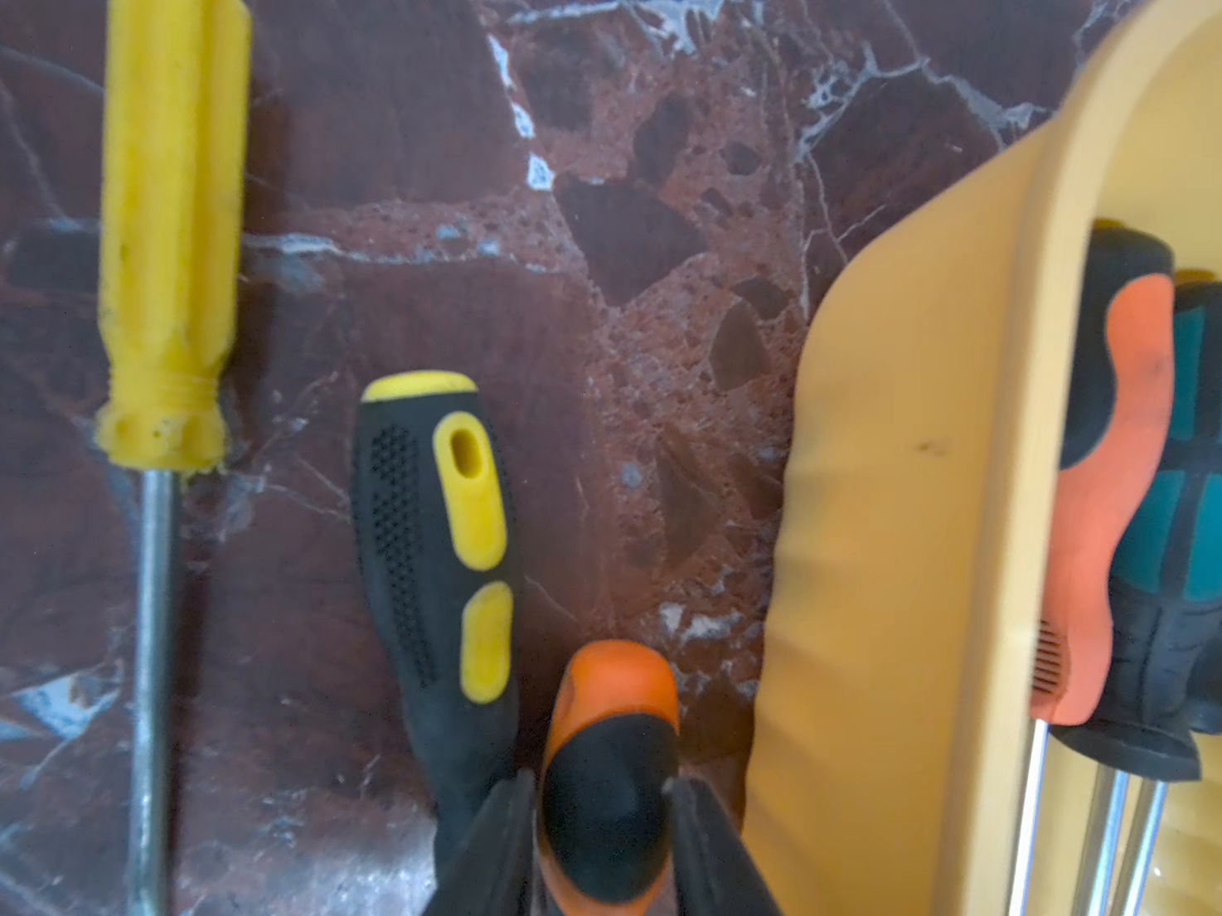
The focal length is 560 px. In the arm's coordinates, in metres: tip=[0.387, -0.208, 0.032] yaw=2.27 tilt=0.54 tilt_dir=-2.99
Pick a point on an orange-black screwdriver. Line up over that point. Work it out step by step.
Orange-black screwdriver: at (613, 690)
Going straight down, the gripper lands at: (599, 810)
Offset right in the image ≈ 0.003 m
Offset up in the image ≈ 0.019 m
Image right, in the arm's axes = (cos(yaw), sin(yaw)) = (cos(2.27), sin(2.27)) = (-0.644, 0.765)
Image up, in the arm's axes = (-sin(yaw), cos(yaw)) = (-0.765, -0.644)
Move = offset right × image right + offset up × image up = 0.003 × (-0.644, 0.765) + 0.019 × (-0.765, -0.644) = (-0.016, -0.010) m
Goal = tip + move = (0.387, -0.208) + (-0.016, -0.010) = (0.371, -0.218) m
Distance to move = √((-0.016)² + (-0.010)²) = 0.019 m
Lined up before moving (within 0.02 m)? 0.019 < 0.02, so yes
